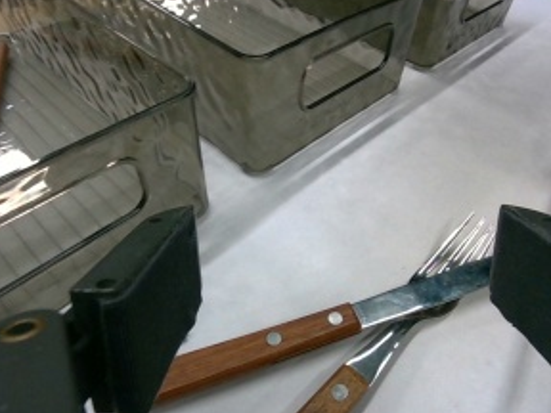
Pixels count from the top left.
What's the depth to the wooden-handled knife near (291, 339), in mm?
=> 171 mm.
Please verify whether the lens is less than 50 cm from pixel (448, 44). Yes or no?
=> Yes.
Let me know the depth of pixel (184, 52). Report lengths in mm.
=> 224 mm.
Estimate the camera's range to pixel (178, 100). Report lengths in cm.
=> 16.6 cm.
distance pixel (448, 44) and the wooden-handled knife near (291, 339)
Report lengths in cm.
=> 27.9 cm.
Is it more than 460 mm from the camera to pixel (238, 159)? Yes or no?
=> No.
